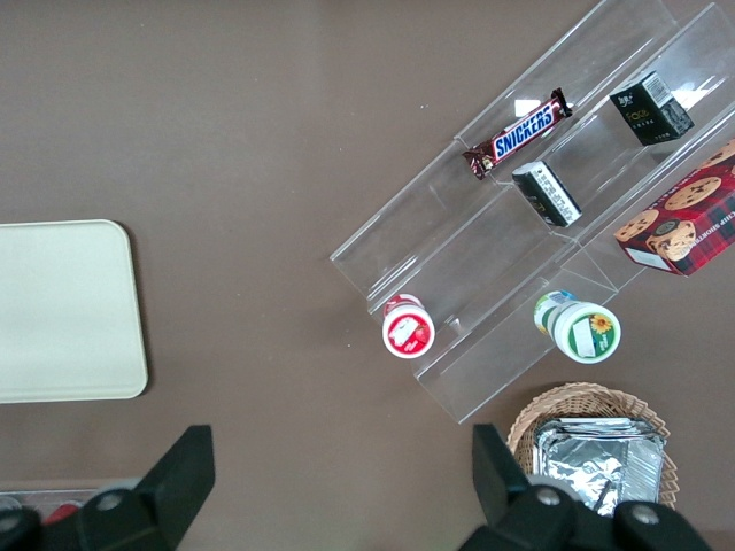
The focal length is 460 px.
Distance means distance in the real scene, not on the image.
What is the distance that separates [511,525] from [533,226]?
0.558 meters

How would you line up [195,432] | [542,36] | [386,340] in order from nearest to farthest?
[195,432] < [386,340] < [542,36]

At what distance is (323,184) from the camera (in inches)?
23.47

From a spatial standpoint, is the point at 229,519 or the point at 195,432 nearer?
the point at 195,432

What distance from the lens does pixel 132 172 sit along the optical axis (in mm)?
597

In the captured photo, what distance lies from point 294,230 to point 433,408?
1.035 feet

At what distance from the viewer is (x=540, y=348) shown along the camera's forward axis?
0.557 meters

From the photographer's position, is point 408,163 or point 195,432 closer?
point 195,432

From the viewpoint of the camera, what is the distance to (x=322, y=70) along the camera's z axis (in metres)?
0.573

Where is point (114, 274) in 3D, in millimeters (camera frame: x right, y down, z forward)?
(-350, 4, 617)

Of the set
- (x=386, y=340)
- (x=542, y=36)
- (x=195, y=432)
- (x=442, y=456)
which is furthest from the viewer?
(x=442, y=456)

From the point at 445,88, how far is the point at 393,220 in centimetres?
17.8

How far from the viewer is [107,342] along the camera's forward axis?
633 mm

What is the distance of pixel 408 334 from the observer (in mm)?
451

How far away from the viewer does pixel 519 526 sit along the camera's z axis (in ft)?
0.296

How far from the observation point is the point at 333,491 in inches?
26.23

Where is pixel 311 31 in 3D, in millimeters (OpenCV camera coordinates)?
(-78, -298, 566)

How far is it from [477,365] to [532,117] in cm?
29.7

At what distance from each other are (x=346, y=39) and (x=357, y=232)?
0.239 meters

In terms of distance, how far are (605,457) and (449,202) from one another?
38.3 cm

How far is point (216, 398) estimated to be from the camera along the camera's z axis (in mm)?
645

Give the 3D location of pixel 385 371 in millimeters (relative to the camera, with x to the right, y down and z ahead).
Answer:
(15, 139, 636)

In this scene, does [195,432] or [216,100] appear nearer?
[195,432]
